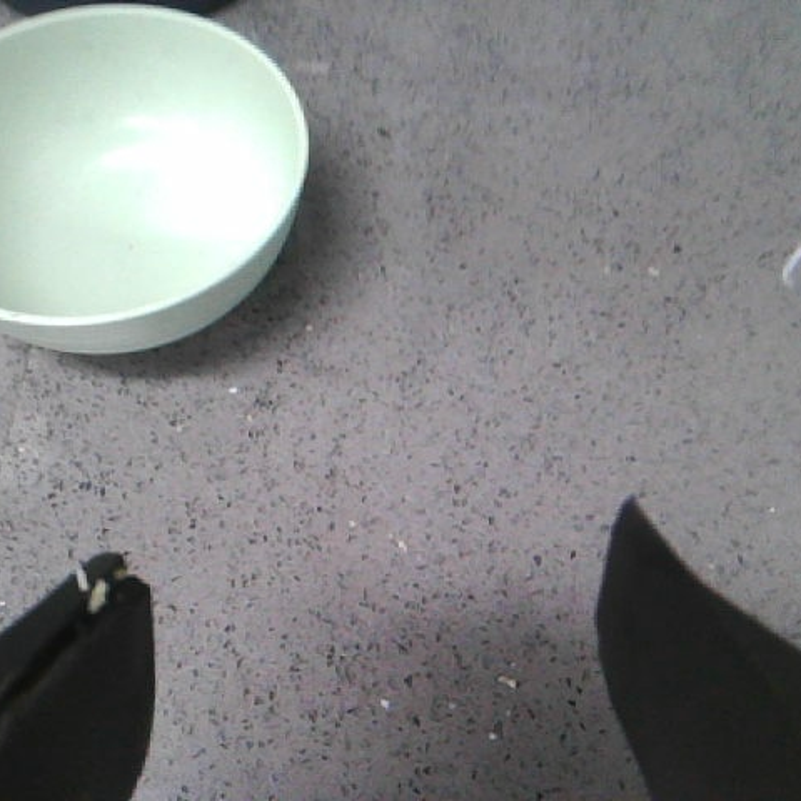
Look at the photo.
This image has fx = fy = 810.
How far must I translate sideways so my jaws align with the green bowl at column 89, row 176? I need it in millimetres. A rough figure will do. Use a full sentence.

Compared with the fingertips, the green bowl sits off to the side by 104mm left.

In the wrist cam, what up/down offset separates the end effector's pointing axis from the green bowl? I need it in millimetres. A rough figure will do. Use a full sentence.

Measured in the wrist cam image, the green bowl's vertical distance from the end effector's aim line is 34mm up.

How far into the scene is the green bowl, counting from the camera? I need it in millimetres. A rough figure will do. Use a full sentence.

Looking through the camera, the green bowl is about 318mm away.

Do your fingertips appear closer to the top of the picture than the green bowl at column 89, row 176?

No.

